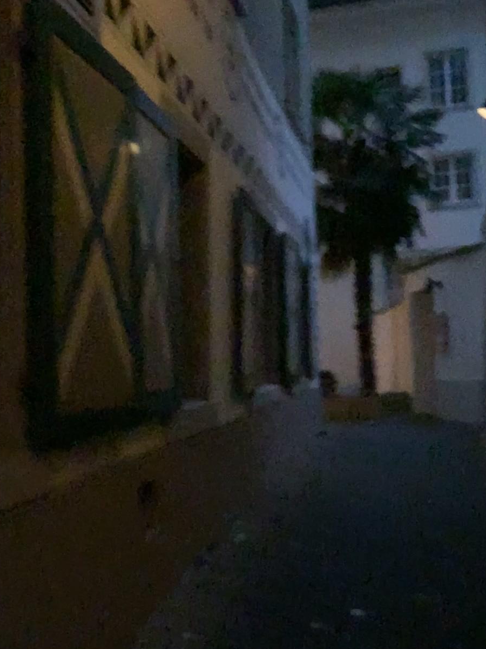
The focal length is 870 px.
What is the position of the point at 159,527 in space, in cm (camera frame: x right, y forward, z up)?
(-42, 438, -103)

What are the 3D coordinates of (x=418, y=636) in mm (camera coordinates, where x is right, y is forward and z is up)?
(763, 3793, -1358)

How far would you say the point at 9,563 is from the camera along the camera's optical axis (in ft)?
8.60

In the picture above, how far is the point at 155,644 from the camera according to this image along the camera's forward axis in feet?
11.9

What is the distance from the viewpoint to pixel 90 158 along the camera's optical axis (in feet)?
10.7

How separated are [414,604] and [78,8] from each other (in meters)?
3.08

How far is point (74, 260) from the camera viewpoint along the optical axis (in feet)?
10.0

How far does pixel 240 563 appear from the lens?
16.0ft

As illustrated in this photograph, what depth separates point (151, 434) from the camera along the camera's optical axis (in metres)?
4.20

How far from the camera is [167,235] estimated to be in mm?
4363

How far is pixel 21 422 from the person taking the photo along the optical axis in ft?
9.02

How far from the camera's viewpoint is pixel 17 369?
2.74m

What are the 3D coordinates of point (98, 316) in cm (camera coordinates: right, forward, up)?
(-55, 328, 3)
